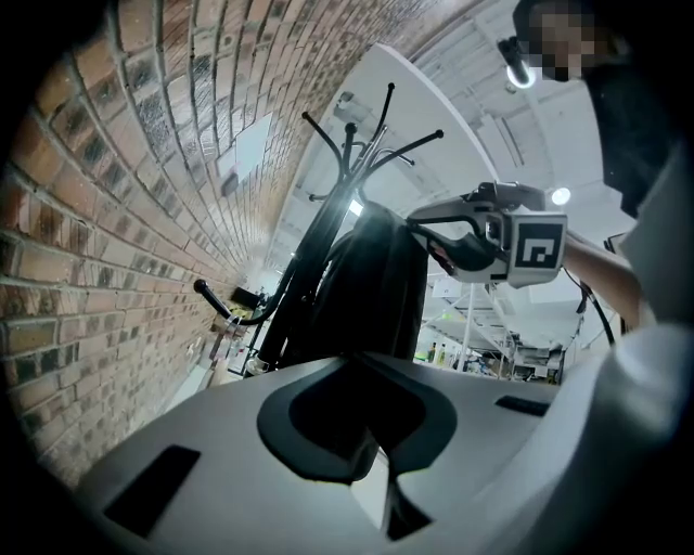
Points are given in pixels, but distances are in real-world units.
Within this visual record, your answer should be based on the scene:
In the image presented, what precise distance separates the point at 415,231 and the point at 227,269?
154.4 centimetres

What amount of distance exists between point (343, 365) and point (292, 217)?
12.357 ft

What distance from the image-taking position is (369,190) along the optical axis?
80.61 inches

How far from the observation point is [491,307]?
63.19 inches

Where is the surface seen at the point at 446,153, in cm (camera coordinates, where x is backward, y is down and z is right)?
(-104.6, -102.6, 81.2)

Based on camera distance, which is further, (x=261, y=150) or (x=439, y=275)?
(x=439, y=275)

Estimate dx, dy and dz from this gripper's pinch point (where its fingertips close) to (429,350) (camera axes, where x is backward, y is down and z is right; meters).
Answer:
(-1.266, 0.647, 0.763)

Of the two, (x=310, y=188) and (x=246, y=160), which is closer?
(x=246, y=160)

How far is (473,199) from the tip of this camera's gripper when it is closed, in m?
0.210

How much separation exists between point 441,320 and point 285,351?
161.8 centimetres

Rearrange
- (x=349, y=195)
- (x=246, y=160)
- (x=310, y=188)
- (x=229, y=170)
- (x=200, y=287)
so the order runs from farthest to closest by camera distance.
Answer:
1. (x=310, y=188)
2. (x=246, y=160)
3. (x=229, y=170)
4. (x=349, y=195)
5. (x=200, y=287)

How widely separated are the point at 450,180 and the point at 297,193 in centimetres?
233.6

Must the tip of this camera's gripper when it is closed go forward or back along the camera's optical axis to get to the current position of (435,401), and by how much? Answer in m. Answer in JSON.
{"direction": "back", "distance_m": 0.057}

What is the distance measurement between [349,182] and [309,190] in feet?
8.549

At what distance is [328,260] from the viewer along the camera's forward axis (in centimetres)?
27.2

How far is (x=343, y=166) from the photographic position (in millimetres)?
290

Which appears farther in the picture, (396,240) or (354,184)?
(354,184)

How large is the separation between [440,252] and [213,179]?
2.297 feet

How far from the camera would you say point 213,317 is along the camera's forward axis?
148.0 centimetres

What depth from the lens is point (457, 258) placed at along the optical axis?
171 mm

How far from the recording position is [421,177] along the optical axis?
164.0 centimetres

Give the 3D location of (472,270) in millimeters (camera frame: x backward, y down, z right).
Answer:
(-154, -7, 135)

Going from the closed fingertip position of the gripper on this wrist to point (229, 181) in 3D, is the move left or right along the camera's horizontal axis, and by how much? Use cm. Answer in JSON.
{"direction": "left", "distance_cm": 50.1}

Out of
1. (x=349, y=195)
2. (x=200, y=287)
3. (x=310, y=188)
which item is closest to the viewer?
(x=200, y=287)

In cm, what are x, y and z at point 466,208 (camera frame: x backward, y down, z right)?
(-16.3, -8.2, 14.3)

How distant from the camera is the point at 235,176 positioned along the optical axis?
558 millimetres

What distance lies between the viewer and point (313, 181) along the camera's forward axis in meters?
2.304
